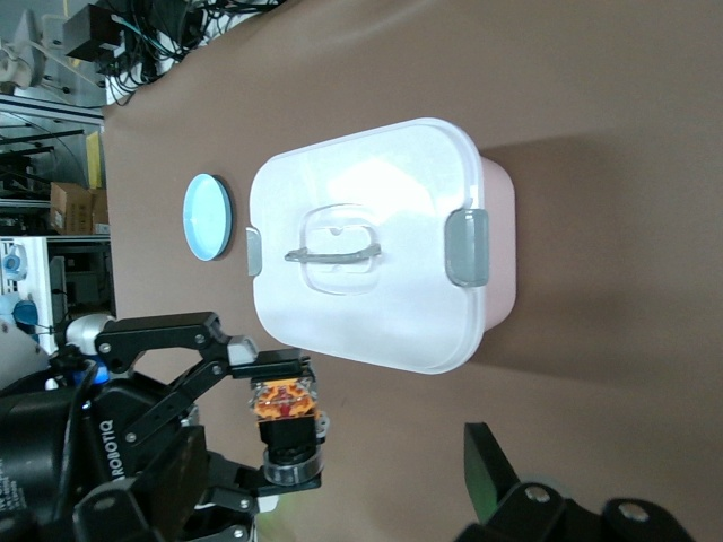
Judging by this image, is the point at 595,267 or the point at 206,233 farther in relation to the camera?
the point at 206,233

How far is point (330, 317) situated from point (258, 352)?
0.801 feet

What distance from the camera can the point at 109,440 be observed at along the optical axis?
23.1 centimetres

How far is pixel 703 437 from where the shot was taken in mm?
395

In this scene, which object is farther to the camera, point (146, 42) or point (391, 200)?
point (146, 42)

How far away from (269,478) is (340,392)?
47.3 cm

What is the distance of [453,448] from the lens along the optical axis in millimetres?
576

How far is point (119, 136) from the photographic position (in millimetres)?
1268

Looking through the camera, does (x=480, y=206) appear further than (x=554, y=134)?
No

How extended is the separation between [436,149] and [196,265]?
0.779 m

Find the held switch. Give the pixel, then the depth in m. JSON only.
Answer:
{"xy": [285, 410], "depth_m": 0.241}

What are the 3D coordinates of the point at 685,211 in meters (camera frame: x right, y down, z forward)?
(0.290, -0.055, 0.392)

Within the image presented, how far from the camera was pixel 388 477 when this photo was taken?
0.658 m

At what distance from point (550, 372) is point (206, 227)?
2.444 feet

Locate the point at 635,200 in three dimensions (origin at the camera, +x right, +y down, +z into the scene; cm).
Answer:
(26.1, -7.0, 41.7)

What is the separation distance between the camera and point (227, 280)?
0.922 metres

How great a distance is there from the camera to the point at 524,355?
19.74 inches

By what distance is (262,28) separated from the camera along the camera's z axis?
0.782 meters
